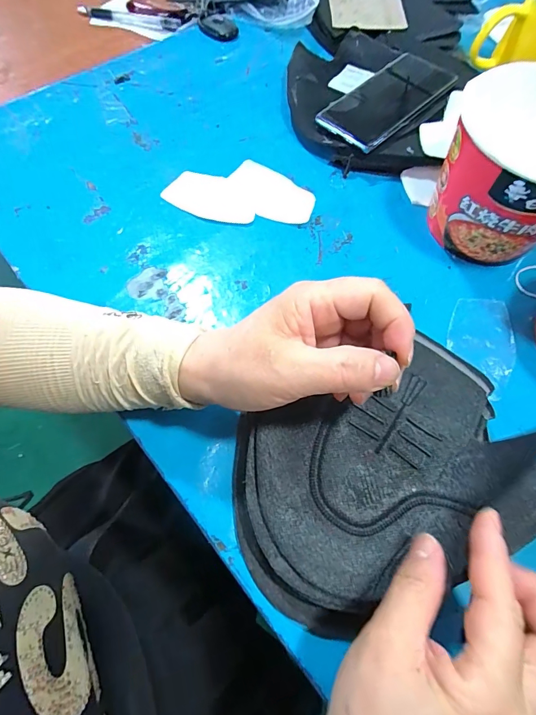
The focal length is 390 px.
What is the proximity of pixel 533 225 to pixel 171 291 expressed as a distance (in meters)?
0.298

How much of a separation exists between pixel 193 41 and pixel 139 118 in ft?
0.499

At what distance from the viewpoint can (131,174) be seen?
0.398 meters

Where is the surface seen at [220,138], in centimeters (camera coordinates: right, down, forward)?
(-5.2, -24.2, 42.5)

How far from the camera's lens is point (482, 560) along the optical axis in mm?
180

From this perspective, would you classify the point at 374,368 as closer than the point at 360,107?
Yes

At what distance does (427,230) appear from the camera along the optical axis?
37.0 centimetres

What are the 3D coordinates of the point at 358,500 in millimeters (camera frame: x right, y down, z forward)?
(56, 89, 238)

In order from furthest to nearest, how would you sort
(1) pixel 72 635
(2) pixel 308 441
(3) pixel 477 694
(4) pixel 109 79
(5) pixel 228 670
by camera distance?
(4) pixel 109 79 → (5) pixel 228 670 → (2) pixel 308 441 → (1) pixel 72 635 → (3) pixel 477 694

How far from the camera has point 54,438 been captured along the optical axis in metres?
0.994

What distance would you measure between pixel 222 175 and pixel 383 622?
394mm

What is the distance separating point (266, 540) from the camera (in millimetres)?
235

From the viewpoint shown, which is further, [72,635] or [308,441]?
[308,441]

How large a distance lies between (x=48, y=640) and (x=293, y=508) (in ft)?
0.444

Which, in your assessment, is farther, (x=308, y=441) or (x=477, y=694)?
(x=308, y=441)

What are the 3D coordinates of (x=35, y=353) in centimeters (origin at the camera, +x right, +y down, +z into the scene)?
(-15.1, -0.2, 25.1)

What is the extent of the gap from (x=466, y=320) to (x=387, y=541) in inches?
7.86

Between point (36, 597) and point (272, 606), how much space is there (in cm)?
13.5

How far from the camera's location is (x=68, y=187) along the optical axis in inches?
15.14

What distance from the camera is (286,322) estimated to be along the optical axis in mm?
199

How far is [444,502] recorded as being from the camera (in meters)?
0.234

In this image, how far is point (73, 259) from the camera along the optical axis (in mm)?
354

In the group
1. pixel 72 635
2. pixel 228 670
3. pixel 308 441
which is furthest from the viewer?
pixel 228 670
